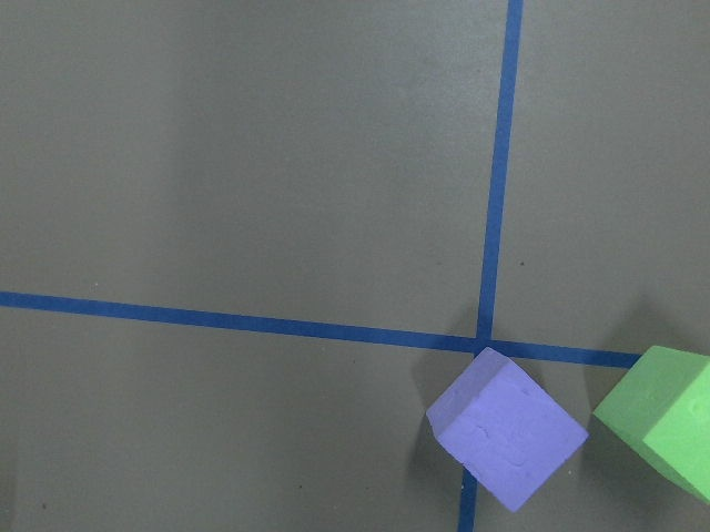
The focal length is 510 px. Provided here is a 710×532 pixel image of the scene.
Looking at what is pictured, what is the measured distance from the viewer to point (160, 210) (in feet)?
1.14

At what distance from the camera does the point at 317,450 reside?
1.111 ft

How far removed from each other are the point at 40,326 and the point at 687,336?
16.97 inches

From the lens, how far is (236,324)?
1.124ft

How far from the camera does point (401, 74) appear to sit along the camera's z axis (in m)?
0.34

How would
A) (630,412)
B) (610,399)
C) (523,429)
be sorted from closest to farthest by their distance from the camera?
1. (523,429)
2. (630,412)
3. (610,399)

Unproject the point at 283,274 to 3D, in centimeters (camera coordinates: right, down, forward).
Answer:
(-4.8, 0.7, 34.3)

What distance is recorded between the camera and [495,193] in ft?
1.12

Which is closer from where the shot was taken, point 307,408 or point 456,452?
point 456,452

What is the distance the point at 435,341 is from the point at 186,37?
0.27m

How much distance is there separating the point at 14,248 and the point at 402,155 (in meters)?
0.27

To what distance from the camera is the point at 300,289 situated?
34.2 centimetres

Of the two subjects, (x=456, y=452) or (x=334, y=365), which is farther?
(x=334, y=365)

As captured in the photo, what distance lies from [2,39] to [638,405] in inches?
18.80

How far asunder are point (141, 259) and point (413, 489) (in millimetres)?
237

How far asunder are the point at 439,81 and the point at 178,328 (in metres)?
0.24

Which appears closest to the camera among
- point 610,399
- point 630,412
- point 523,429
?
point 523,429

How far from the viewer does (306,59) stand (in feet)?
1.14

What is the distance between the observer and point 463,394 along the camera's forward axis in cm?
30.2

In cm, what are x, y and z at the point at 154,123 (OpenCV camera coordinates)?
(-13.6, -9.6, 34.8)

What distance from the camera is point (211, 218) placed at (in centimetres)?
34.5

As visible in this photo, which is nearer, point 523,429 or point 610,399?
point 523,429

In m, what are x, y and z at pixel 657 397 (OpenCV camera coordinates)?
(0.172, 0.076, 0.290)
